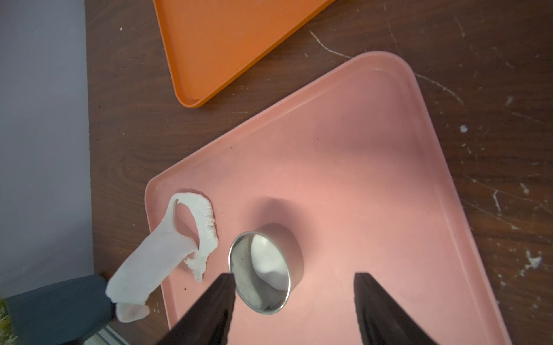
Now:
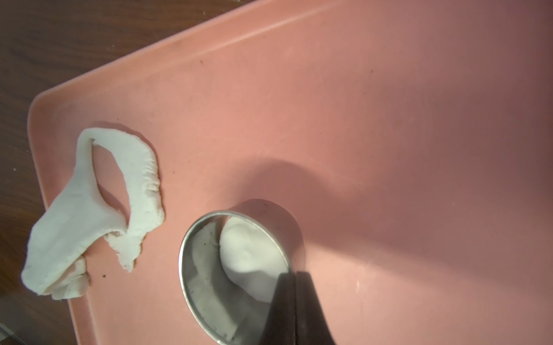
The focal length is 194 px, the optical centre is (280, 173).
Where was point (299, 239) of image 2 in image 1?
[296, 244]
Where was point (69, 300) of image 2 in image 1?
[166, 306]
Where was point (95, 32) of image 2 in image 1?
[177, 139]
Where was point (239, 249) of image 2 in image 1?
[262, 255]
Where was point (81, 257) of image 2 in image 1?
[172, 275]
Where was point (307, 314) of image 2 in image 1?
on the gripper
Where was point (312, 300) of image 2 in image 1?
on the gripper
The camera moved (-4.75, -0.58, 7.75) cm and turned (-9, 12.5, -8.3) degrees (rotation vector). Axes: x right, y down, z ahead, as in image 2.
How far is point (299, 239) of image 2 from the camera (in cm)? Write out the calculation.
In image 1: (296, 244)
Lens distortion: small
Corrected for the turn = (296, 244) rotated by (9, -12.5, 8.3) degrees = (246, 210)
Disparity in x = 246 - 299 = -53 px
Pixels from centre = 246 - 280 = -34 px
Depth = (focal length * move right - pixels from centre * move ahead) / disparity = (194 * (-4.75) - (-34) * 7.75) / (-53) = (-921.5 - (-263.5)) / (-53) = -658 / (-53) = 12.4 cm
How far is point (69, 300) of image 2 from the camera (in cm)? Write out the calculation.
In image 1: (166, 306)
Lens distortion: small, but non-square pixels can throw off triangulation
Estimated depth ~ 19.3 cm
